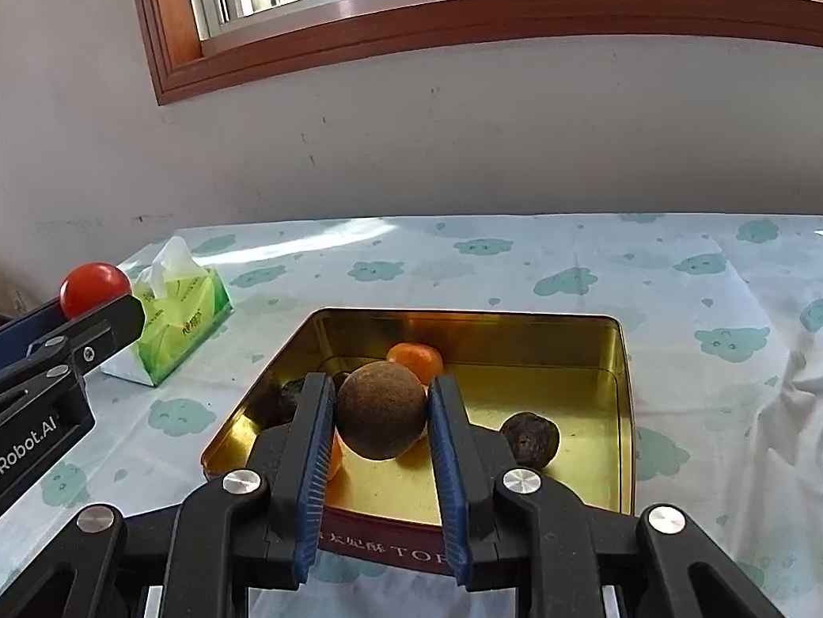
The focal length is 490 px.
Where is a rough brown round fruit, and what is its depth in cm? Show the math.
Position in the image: (381, 410)
Edges: (381, 361), (381, 459)
Size in the image = 459 - 361 = 98 px
Physical size ~ 2.5 cm
Distance from the camera = focal length * physical size / size in the image = 490 * 2.5 / 98 = 12.5 cm
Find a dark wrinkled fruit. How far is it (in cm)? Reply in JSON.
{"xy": [530, 436], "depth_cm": 26.0}
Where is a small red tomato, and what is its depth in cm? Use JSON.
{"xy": [90, 285], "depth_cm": 16.7}
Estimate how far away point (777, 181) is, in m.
0.525
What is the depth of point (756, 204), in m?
0.553
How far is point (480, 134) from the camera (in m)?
0.687
